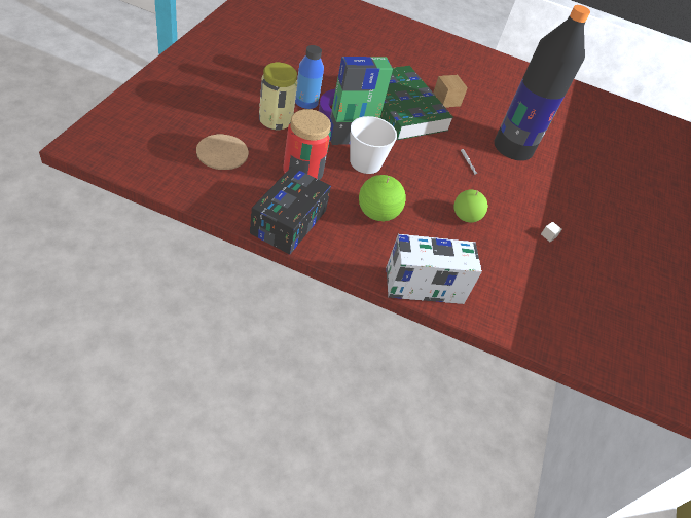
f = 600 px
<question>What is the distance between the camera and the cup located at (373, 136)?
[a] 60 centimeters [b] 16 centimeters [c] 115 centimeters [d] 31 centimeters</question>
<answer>[c]</answer>
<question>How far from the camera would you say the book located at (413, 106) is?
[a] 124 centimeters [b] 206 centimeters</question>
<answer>[a]</answer>
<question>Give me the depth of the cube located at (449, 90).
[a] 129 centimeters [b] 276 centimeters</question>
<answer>[a]</answer>
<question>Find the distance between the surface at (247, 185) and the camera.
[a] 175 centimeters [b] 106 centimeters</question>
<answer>[b]</answer>
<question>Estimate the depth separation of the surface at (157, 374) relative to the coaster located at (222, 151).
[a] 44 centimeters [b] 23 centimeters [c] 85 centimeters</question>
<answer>[a]</answer>
